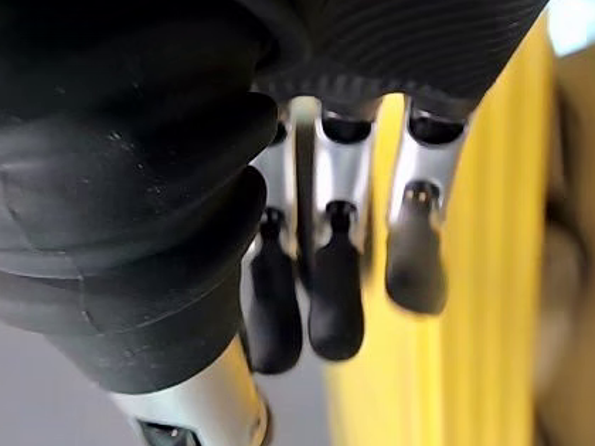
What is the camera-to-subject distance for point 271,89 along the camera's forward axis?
3.53 inches

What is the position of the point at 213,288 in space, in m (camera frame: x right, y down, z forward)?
(-0.015, 0.012, 0.074)

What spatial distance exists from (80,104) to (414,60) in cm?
6.2

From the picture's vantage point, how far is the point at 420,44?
0.081 metres

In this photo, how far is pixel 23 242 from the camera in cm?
5.6

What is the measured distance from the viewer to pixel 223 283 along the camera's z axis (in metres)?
0.077

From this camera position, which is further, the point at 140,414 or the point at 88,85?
the point at 140,414

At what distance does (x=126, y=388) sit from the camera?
0.076 meters

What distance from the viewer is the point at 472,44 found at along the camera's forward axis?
0.271 feet

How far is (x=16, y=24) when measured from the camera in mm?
44

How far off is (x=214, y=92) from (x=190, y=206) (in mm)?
16

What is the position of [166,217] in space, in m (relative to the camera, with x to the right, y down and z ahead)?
(-0.019, -0.001, 0.061)

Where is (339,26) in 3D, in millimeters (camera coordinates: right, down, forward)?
(7, -33, 75)

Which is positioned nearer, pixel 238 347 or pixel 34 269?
pixel 34 269

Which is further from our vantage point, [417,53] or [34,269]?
[417,53]

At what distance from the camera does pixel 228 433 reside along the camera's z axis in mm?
90

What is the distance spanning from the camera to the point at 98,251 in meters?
0.059

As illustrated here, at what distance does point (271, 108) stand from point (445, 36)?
3.4 cm

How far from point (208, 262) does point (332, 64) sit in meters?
0.045
